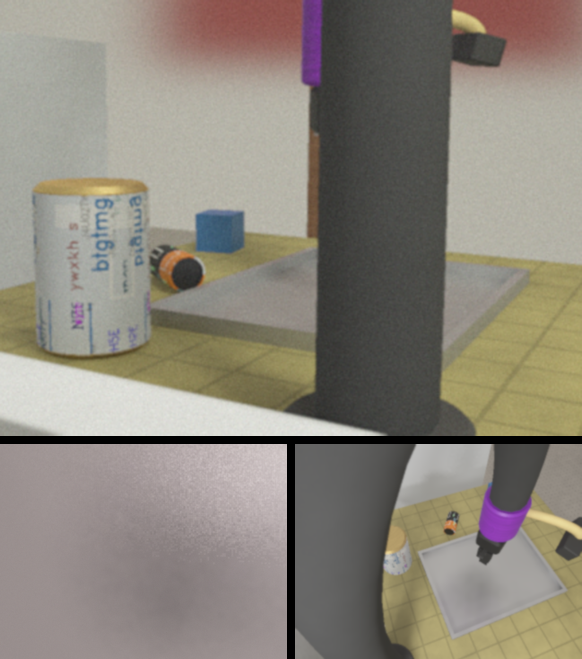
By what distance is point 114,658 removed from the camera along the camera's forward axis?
0.214 meters

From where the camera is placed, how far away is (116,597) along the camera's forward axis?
0.675 feet

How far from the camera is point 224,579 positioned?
0.203 m

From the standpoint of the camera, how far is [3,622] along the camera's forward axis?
21.0cm

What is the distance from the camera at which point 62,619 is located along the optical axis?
20.9cm
